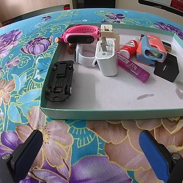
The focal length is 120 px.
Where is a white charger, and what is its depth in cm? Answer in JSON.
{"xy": [107, 57], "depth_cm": 15.3}
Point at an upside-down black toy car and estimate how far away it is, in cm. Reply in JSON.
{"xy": [61, 81], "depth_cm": 16.2}
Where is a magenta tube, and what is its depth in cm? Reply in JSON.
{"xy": [133, 66], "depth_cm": 18.5}
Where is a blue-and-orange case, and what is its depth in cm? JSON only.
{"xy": [151, 50], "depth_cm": 15.6}
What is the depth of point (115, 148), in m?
0.133
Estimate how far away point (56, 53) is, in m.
0.197
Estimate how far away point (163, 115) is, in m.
0.136
